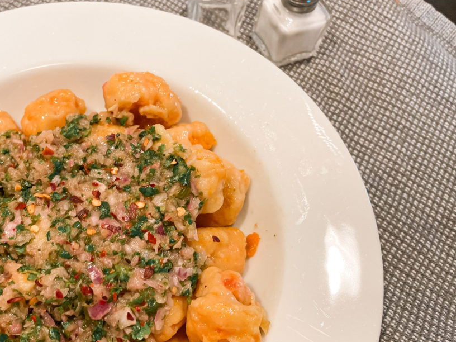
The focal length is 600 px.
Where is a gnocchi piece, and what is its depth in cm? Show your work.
Position in the image: (142, 98)
Edge pixels: (103, 85), (181, 112)
Size in pixels = √((181 - 103)² + (112 - 85)²) = 83 px
Real size ≈ 3.8 cm
Distance = focal length · real size / size in pixels = 600 · 3.8 / 83 = 27.5 cm
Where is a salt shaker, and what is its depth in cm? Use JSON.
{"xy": [292, 18], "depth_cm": 32.2}
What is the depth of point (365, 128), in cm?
31.8
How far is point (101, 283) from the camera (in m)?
0.238
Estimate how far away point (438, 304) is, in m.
0.288
